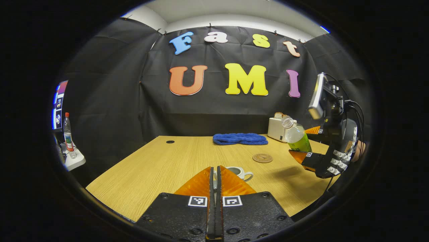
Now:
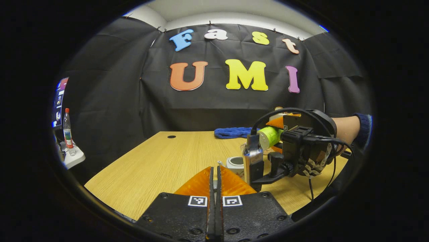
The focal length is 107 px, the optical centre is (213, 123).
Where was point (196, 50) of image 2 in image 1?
[195, 54]
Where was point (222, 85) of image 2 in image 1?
[221, 90]
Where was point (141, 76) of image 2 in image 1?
[141, 79]
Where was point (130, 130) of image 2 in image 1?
[129, 134]
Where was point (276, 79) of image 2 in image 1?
[276, 83]
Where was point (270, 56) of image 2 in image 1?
[271, 60]
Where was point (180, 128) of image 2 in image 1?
[179, 133]
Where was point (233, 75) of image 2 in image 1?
[232, 80]
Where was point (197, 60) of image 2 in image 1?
[196, 64]
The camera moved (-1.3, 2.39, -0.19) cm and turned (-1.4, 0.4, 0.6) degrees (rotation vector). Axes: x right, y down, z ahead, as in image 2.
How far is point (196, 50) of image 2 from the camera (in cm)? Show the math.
In image 1: (195, 54)
Lens distortion: too large to triangulate
Estimated depth ≈ 69.8 cm
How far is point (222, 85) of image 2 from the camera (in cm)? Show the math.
In image 1: (221, 90)
Lens distortion: too large to triangulate
Estimated depth ≈ 72.6 cm
